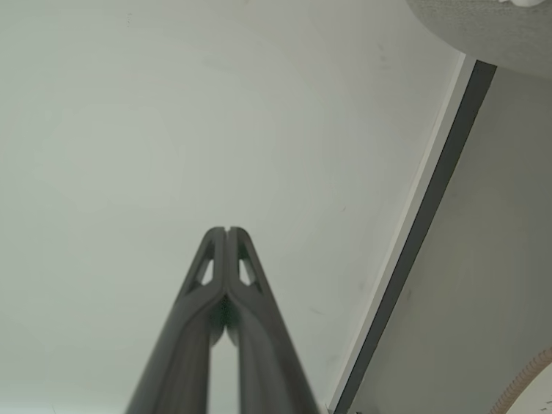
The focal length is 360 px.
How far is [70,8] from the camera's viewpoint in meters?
0.489

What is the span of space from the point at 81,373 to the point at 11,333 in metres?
0.202

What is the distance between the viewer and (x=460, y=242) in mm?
722

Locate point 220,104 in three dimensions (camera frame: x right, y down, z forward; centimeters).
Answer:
(-9.6, -17.2, 59.9)

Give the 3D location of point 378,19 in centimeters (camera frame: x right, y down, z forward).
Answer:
(15.7, -29.3, 58.4)

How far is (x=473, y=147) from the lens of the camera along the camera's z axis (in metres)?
0.702

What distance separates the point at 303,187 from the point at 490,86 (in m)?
0.366

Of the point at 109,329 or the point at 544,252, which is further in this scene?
the point at 109,329

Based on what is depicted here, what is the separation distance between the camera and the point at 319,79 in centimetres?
61.2

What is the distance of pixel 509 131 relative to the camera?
631 mm

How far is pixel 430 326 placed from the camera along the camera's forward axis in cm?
78.0

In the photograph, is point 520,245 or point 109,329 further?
point 109,329

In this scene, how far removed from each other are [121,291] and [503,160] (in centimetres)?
77.0

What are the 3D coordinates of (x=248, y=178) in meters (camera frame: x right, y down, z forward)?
(-0.054, -0.054, 0.675)

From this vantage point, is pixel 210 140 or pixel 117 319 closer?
pixel 210 140

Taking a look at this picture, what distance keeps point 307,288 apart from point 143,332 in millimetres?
402

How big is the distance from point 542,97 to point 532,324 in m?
0.338

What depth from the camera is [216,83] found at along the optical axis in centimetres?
58.1

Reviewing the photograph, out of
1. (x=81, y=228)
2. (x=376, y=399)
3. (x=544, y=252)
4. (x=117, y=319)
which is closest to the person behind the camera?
(x=544, y=252)

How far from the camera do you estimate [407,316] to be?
0.856 metres

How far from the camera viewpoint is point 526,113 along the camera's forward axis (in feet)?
1.971

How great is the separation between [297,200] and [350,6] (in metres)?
0.336

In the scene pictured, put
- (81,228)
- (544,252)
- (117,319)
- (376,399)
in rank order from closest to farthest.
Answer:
1. (544,252)
2. (81,228)
3. (117,319)
4. (376,399)
